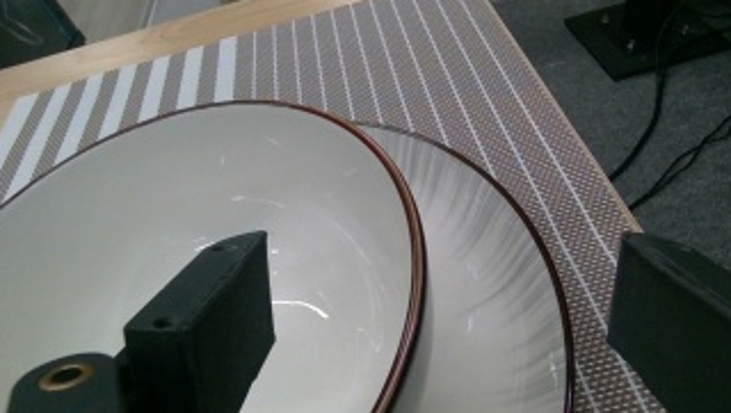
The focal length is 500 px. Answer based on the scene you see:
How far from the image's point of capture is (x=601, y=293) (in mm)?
156

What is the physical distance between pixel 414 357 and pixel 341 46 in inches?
9.68

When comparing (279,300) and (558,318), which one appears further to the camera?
(279,300)

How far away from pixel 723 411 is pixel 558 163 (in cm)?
14.5

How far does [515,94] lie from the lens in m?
0.231

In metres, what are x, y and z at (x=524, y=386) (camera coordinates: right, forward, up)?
(0.041, 0.124, -0.047)

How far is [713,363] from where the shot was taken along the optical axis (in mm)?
64

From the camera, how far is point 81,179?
145 millimetres

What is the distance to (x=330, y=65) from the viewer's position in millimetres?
284

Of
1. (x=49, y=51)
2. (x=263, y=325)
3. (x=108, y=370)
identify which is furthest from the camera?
(x=49, y=51)

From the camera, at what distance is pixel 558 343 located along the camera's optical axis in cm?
11.8

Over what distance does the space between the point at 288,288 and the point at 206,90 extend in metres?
0.169

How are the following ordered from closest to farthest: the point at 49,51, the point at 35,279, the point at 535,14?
the point at 35,279 < the point at 535,14 < the point at 49,51

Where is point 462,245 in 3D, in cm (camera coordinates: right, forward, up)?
(3.3, 16.4, -1.3)

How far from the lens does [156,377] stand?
6.6 centimetres

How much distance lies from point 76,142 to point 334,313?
8.25 inches

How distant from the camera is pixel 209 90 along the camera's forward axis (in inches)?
11.68

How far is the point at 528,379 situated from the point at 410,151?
0.090 meters

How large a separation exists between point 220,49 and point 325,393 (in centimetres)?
24.7

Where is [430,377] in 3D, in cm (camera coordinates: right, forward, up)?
(2.0, 14.5, -5.1)

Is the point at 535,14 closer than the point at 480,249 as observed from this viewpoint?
No

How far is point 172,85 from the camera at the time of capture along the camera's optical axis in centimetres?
30.9
